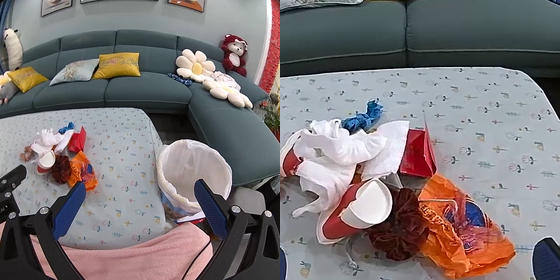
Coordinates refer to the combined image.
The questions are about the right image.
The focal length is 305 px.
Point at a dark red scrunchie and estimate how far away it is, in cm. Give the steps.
Position in the image: (394, 228)
Opposite edges: (384, 255), (418, 201)
Apparent span = √((418 − 384)² + (255 − 201)²) = 64 px
True span ≈ 7.3 cm
Depth = focal length × true span / apparent span = 305 × 7.3 / 64 = 34.8 cm
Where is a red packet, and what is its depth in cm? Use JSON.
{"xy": [417, 157], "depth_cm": 39.4}
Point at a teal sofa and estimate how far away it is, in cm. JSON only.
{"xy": [406, 31], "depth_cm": 94.8}
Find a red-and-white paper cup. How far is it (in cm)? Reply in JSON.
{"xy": [364, 208], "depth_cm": 29.6}
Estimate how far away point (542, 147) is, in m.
0.45
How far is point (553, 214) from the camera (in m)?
0.37
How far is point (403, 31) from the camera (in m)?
0.95
